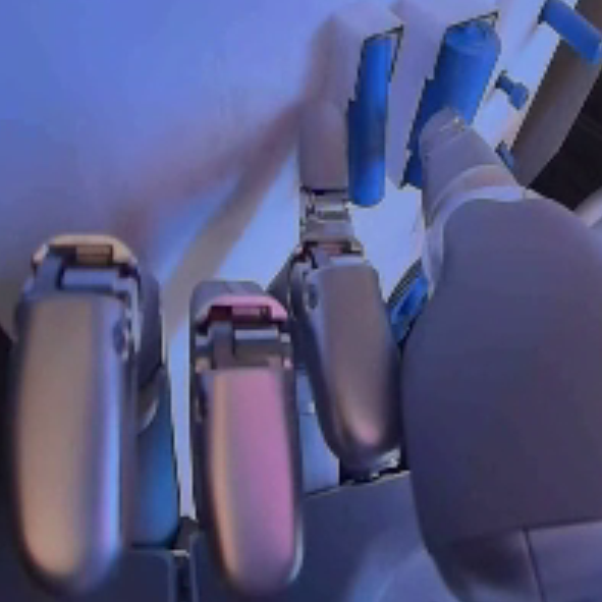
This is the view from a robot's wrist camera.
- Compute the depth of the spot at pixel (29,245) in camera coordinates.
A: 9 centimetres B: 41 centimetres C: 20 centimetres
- A
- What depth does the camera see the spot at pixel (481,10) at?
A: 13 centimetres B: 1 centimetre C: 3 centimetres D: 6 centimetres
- A
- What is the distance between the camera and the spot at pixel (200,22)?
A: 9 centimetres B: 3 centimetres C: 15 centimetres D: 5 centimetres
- A
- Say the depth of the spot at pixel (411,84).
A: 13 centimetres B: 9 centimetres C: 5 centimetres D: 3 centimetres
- A
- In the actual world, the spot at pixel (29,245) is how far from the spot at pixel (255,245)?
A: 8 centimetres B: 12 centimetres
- A
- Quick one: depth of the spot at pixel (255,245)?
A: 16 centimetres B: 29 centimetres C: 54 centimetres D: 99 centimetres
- A
